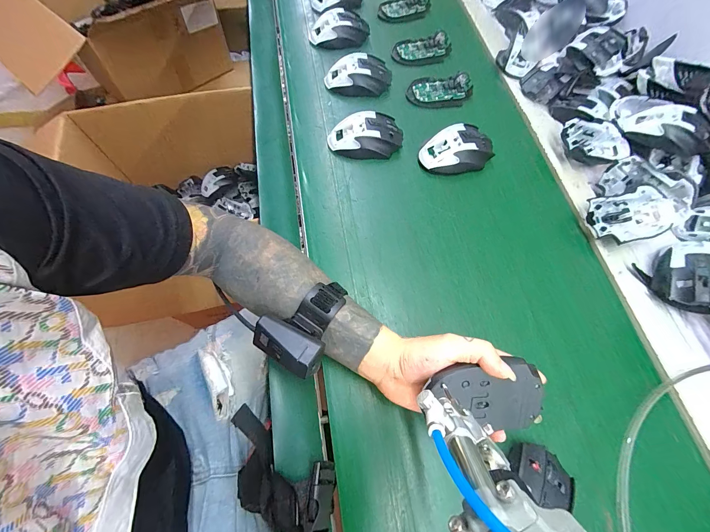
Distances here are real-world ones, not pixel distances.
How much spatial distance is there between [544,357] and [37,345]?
0.470 metres

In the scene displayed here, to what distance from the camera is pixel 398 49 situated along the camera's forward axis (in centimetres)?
58.3

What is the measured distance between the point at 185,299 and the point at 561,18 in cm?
96.0

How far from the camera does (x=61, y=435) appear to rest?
7.61 inches

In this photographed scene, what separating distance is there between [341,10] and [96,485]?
76.7cm

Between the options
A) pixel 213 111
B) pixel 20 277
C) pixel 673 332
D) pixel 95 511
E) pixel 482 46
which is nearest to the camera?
pixel 20 277

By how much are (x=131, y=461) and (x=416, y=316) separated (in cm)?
31.3

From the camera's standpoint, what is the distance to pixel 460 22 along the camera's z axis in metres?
0.629

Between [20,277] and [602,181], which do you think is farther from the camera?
[602,181]

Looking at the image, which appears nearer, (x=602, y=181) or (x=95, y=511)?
(x=95, y=511)

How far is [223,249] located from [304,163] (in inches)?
8.83

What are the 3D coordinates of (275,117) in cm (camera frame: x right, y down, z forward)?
(-13.1, -24.6, 50.4)

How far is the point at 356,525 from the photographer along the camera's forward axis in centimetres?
29.5

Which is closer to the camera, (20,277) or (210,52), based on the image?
(20,277)

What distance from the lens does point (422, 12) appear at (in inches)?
25.68

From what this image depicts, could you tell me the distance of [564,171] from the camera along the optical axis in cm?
48.5

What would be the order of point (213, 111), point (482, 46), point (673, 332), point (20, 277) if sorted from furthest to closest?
point (213, 111) > point (482, 46) > point (673, 332) > point (20, 277)

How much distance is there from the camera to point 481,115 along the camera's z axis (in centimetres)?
53.0

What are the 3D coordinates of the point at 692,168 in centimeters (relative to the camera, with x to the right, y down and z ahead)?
(50.6, -14.6, 45.6)

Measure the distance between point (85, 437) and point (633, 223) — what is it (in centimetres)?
64.8

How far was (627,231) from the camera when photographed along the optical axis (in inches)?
17.05

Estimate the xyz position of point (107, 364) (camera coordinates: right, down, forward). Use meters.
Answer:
(-0.188, 0.075, 0.231)

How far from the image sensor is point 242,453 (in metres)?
0.468
